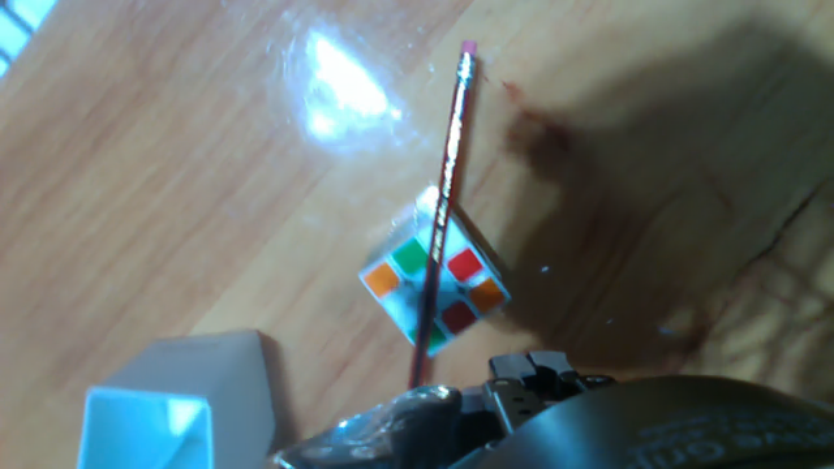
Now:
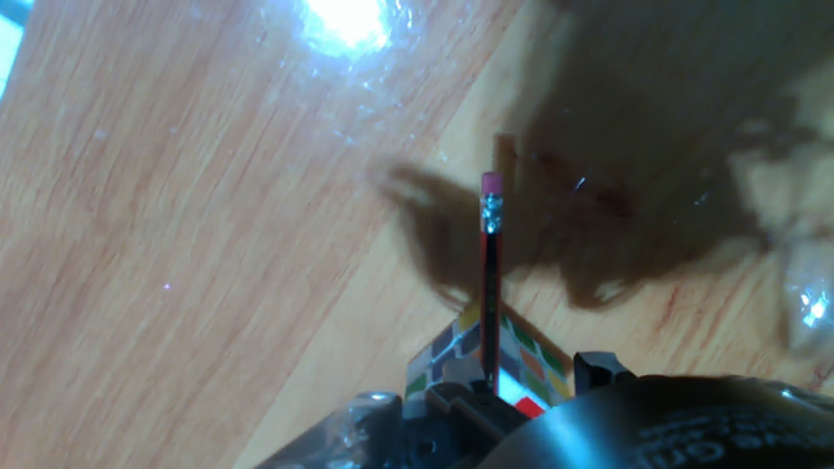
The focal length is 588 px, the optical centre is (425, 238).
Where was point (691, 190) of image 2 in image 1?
[617, 133]
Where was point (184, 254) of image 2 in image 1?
[204, 112]
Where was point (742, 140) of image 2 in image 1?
[659, 98]
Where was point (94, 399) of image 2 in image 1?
[85, 235]
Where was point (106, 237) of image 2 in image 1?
[142, 84]
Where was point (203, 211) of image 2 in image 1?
[230, 77]
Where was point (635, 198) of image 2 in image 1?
[574, 131]
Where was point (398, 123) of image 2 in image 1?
[401, 32]
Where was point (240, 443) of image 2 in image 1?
[205, 304]
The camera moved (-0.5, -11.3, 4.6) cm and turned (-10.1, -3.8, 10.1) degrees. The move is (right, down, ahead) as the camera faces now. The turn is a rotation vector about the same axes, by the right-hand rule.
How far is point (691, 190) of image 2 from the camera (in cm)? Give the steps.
In image 1: (617, 133)
Lens distortion: small
With the camera's turn undone = (617, 133) rotated by (10.1, 3.8, -10.1) degrees = (640, -21)
Disparity in y = -21 − 190 = -211 px
Pixels from centre = -21 − 238 = -259 px
Depth = (focal length × move down − pixels from centre × move ahead) ÷ disparity = (588 × (-11.3) − (-259) × 4.6) ÷ (-211) = (-6644.4 − (-1191.4)) ÷ (-211) = -5453 ÷ (-211) = 25.8 cm
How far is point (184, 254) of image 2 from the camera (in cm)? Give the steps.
In image 1: (204, 112)
Lens distortion: small
With the camera's turn undone = (204, 112) rotated by (10.1, 3.8, -10.1) degrees = (210, 43)
Disparity in y = 43 − 254 = -211 px
Pixels from centre = 43 − 238 = -195 px
Depth = (focal length × move down − pixels from centre × move ahead) ÷ disparity = (588 × (-11.3) − (-195) × 4.6) ÷ (-211) = (-6644.4 − (-897)) ÷ (-211) = -5747.4 ÷ (-211) = 27.2 cm
